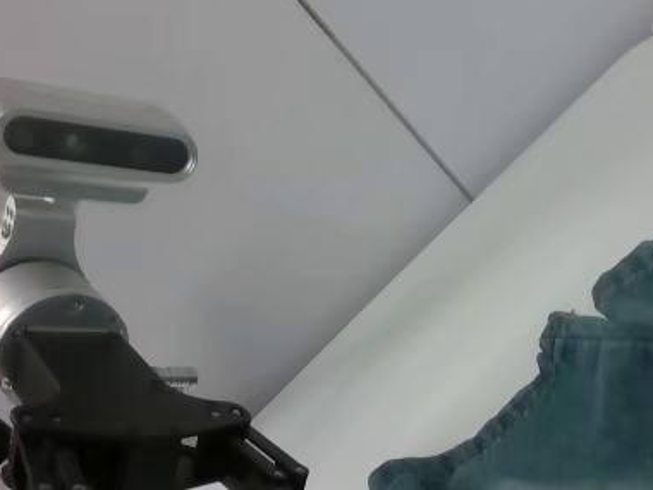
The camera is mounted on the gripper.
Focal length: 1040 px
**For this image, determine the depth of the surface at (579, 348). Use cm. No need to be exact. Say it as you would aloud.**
Fifty-two centimetres

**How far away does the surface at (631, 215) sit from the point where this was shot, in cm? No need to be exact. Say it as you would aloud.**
Sixty-three centimetres

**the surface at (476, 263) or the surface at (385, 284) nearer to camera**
The surface at (476, 263)

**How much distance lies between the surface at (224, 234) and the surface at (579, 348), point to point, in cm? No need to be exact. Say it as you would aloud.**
Thirty-seven centimetres

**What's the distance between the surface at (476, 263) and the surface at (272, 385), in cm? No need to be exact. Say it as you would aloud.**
Twenty-one centimetres

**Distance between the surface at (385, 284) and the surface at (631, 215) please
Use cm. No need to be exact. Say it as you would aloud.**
Twenty-eight centimetres

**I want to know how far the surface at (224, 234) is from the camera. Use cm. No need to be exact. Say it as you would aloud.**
Eighty-two centimetres

